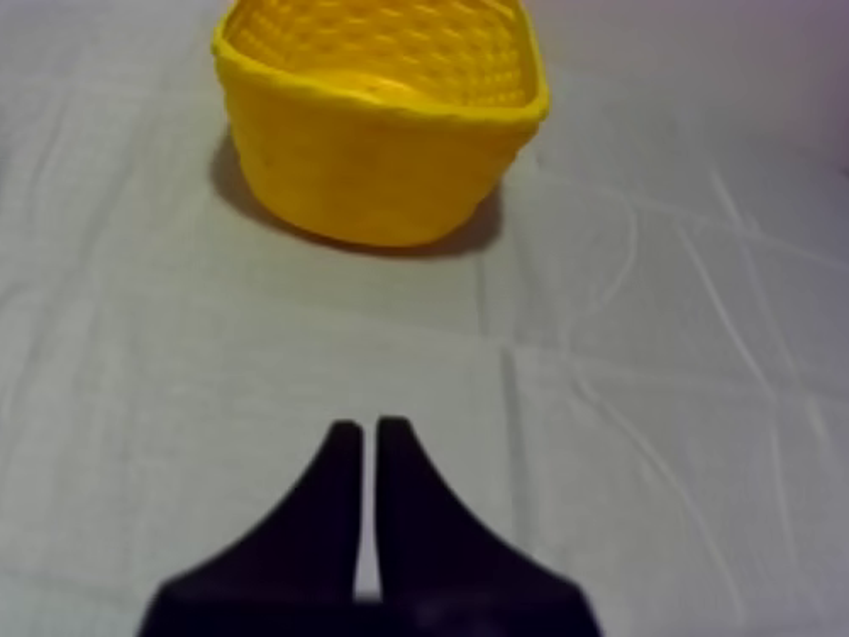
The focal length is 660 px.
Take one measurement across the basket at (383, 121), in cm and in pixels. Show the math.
True size ≈ 15.9 cm
Edges: (229, 123), (541, 123)
Size in the image = 541 - 229 = 312 px
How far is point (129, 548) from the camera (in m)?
0.236
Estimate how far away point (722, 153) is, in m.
0.590
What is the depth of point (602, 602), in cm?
26.7
